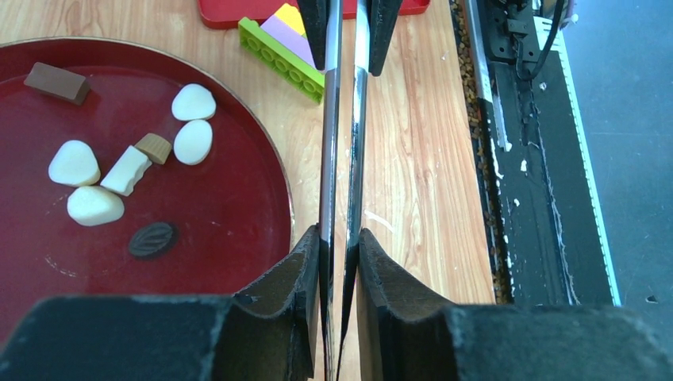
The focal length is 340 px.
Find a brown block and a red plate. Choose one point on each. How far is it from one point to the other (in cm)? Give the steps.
Brown block: at (57, 82), depth: about 26.3 cm
Red plate: at (223, 198), depth: about 28.7 cm
Gap in the image plane: about 15.1 cm
Depth gap = 28.7 - 26.3 = 2.4 cm
Straight-line distance = sqrt(gap in the image plane^2 + depth gap^2) = sqrt(15.1^2 + 2.4^2) = 15.3 cm
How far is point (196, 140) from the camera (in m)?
0.276
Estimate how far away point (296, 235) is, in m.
0.297
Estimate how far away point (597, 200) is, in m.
0.382
